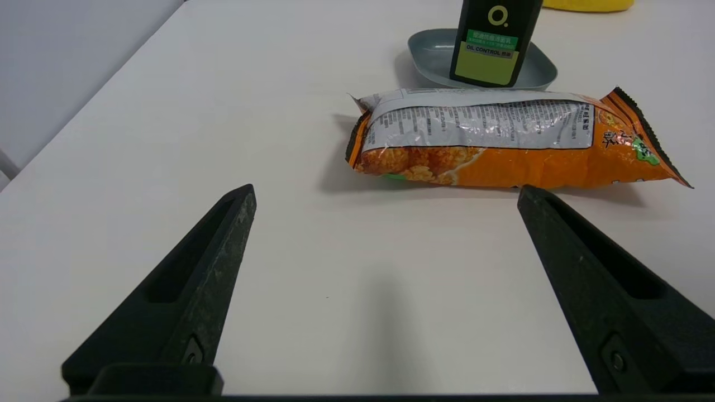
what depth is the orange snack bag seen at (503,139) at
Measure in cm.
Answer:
Looks like 22.5 cm.
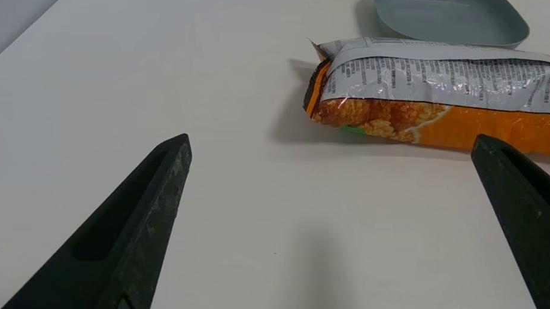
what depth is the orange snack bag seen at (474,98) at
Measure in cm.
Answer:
Looks like 21.9 cm.
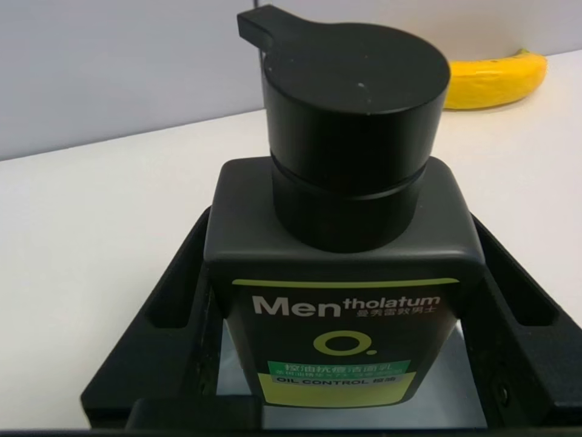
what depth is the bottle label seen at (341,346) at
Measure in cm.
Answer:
Looks like 10.6 cm.
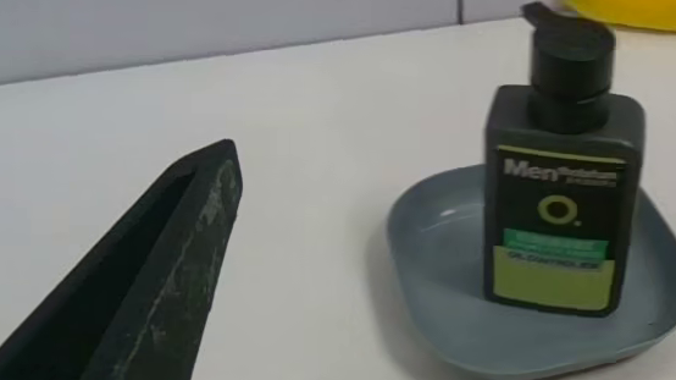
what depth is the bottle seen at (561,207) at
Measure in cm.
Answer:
Looks like 31.0 cm.
